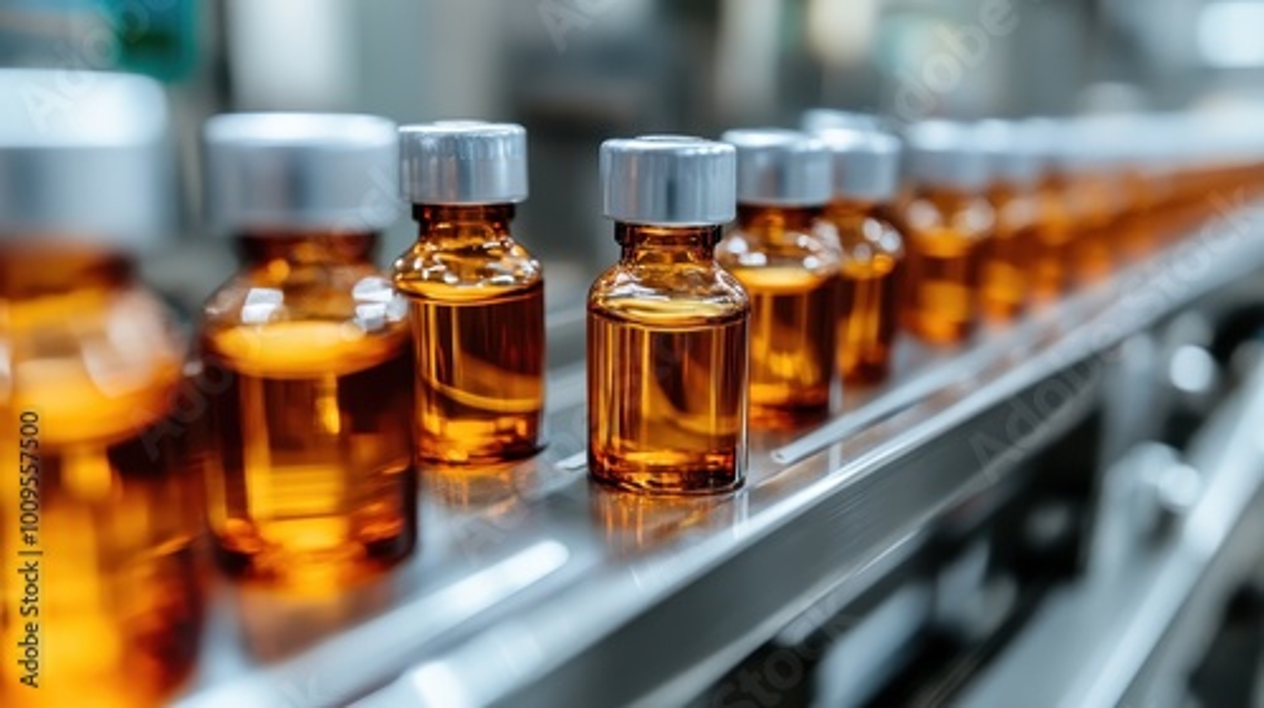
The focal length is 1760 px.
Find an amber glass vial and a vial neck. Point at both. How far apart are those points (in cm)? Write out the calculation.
Amber glass vial: pixel (307, 352), depth ≈ 22.0 cm
Vial neck: pixel (307, 249), depth ≈ 21.8 cm
Gap across the image ≈ 1.3 cm
Depth gap = 22.0 − 21.8 = 0.2 cm
Distance = √(gap across the image² + depth gap²) = √(1.3² + 0.2²) = 1.3 cm
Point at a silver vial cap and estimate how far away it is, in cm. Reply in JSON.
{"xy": [299, 173], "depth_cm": 20.0}
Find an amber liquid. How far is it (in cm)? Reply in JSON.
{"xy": [312, 451], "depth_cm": 22.1}
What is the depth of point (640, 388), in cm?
24.7
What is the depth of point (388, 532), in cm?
22.5
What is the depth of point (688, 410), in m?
0.247
